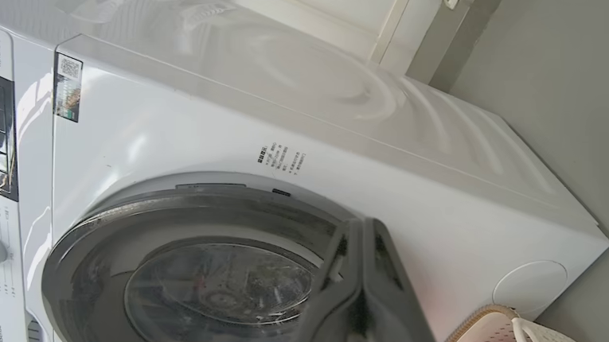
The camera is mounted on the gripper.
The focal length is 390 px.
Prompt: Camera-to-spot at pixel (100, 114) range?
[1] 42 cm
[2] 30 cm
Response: [1]

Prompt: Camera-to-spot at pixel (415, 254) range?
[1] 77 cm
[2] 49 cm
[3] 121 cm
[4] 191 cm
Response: [2]

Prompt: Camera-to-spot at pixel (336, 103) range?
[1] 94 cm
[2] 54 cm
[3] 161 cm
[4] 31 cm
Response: [2]

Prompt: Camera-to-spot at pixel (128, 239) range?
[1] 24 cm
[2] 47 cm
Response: [2]

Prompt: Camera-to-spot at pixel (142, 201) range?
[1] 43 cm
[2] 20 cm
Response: [1]

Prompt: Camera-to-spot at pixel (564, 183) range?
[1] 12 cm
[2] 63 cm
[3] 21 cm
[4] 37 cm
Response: [2]

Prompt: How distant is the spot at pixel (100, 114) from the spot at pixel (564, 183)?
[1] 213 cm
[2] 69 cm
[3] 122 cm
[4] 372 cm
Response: [2]

